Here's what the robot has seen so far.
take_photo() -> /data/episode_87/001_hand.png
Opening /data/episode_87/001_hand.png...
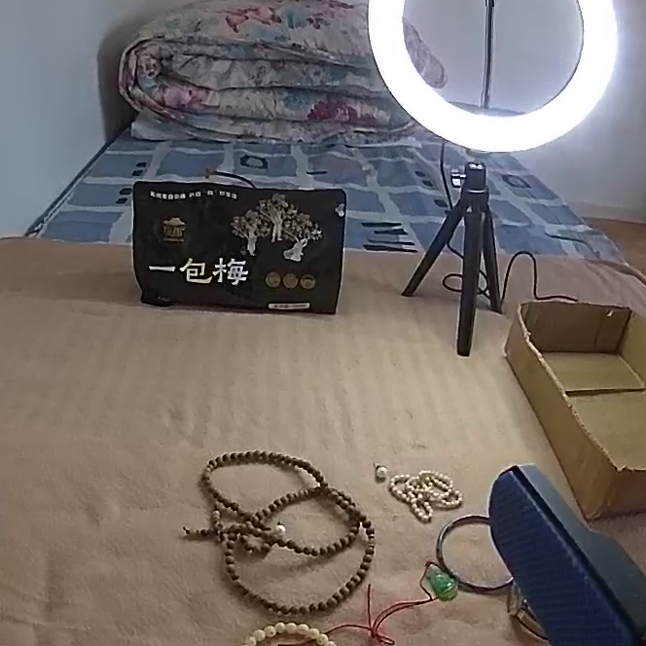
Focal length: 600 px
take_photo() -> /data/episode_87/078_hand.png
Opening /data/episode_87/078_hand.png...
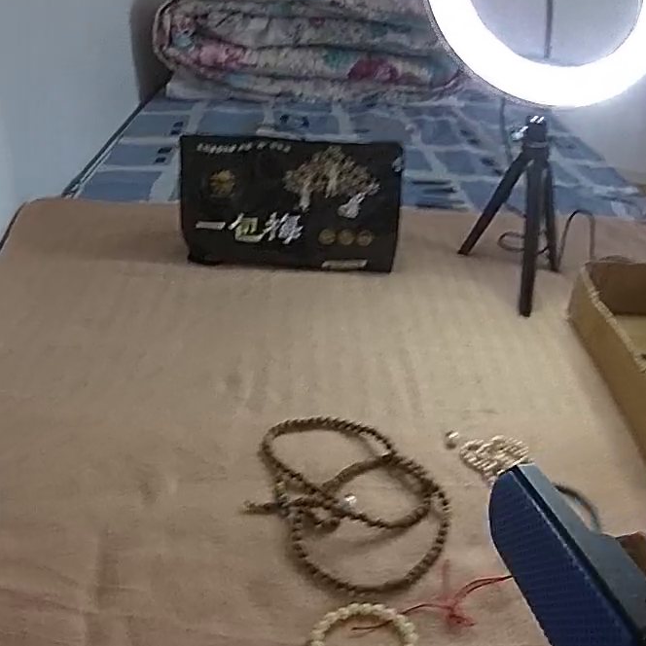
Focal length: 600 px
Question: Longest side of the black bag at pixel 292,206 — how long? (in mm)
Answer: 237mm

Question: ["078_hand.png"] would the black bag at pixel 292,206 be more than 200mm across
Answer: no

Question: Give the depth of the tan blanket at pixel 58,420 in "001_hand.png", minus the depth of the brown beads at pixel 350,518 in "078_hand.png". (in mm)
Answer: 150mm

